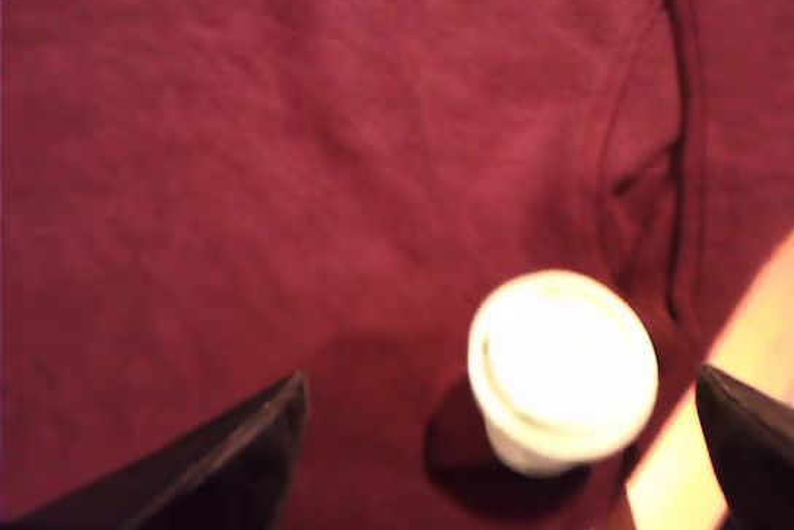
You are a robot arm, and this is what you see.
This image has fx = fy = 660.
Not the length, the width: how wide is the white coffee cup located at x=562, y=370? 1.4 inches
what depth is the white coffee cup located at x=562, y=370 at 4.8 inches
